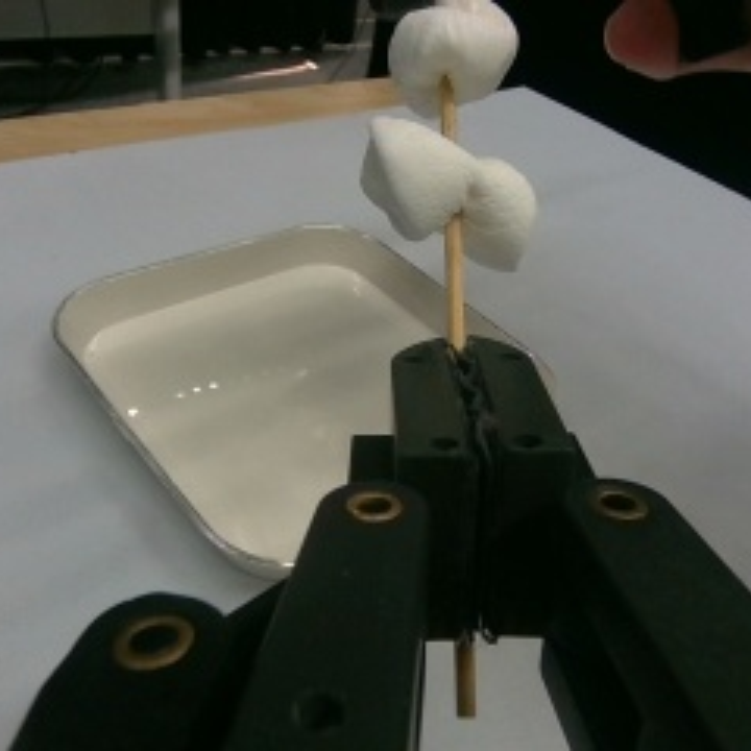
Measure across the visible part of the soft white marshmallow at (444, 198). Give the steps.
True size ≈ 1.8 cm
Endpoints: (432, 234), (462, 148)
Size in pixels = √((462 − 432)² + (234 − 148)²) = 91 px
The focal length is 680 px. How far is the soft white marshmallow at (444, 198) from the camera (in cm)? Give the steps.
Distance = focal length × true size / size in pixels = 680 × 1.8 / 91 = 13.5 cm
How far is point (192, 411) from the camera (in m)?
0.243
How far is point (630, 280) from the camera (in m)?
0.375
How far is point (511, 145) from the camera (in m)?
0.491
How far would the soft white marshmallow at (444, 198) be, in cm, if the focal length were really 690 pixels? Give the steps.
Distance = focal length × true size / size in pixels = 690 × 1.8 / 91 = 13.6 cm
